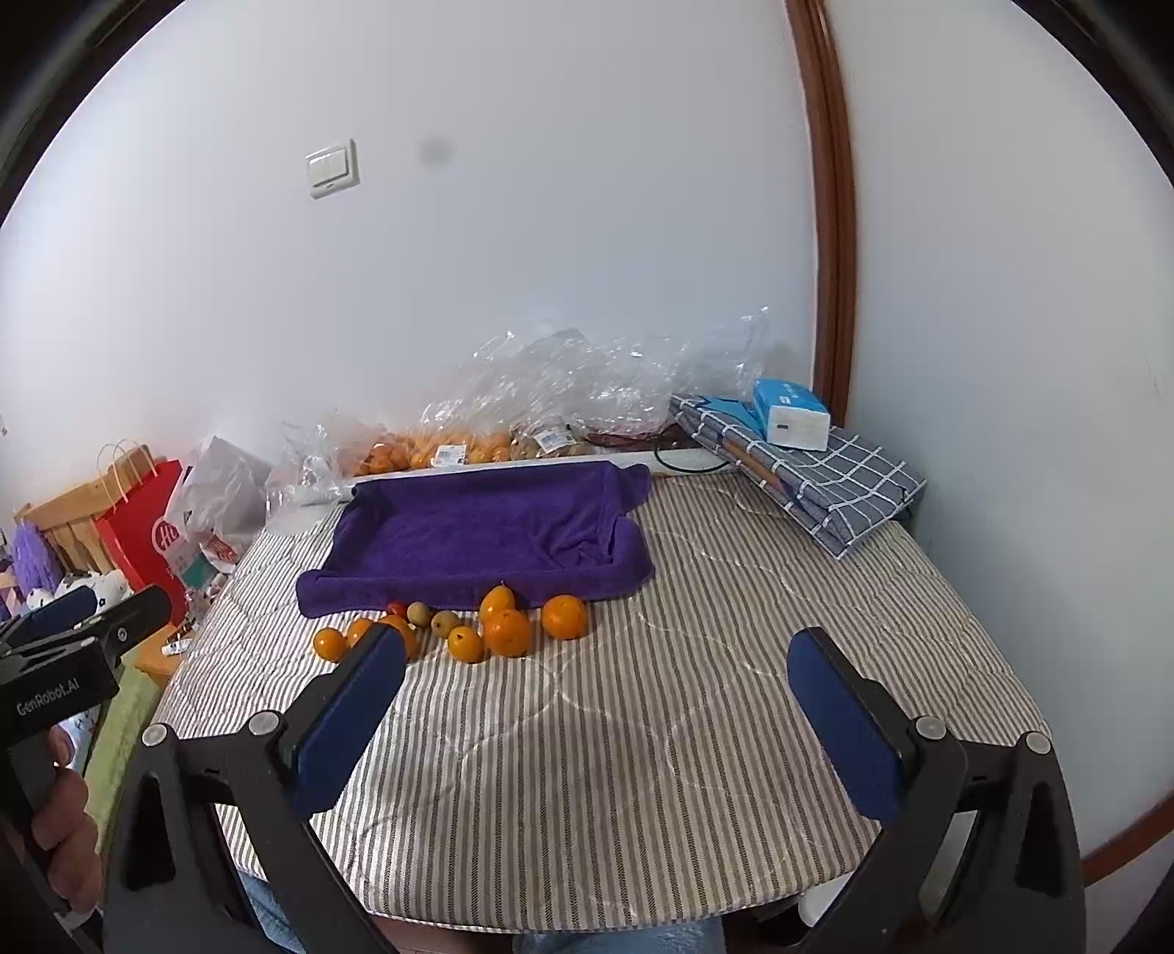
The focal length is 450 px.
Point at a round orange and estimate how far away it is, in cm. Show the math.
Location: (564, 614)
Edge pixels: (541, 617), (587, 617)
Apparent span = 587 - 541 = 46 px
Physical span ≈ 4.0 cm
Depth = focal length × physical span / apparent span = 450 × 4.0 / 46 = 39.1 cm
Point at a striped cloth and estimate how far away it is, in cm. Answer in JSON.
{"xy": [637, 773], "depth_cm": 27.5}
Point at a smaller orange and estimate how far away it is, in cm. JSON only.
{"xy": [467, 647], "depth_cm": 35.6}
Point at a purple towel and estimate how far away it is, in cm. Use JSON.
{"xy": [438, 541], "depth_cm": 51.2}
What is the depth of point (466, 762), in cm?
28.6
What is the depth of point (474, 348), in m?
0.68
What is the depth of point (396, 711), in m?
0.32
